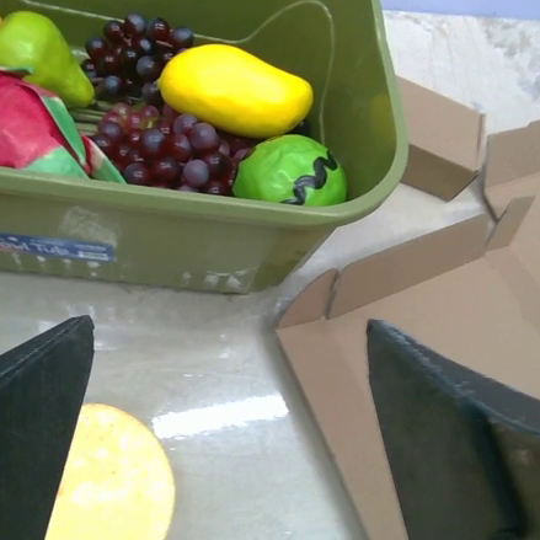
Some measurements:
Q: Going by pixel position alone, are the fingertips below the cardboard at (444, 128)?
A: Yes
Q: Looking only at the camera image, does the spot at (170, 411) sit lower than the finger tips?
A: Yes
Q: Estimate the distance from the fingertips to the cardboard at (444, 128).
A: Around 42.3 cm
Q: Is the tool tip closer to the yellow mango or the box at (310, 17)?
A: The yellow mango
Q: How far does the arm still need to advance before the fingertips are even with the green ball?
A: Around 16.4 cm
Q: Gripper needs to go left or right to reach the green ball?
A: Right
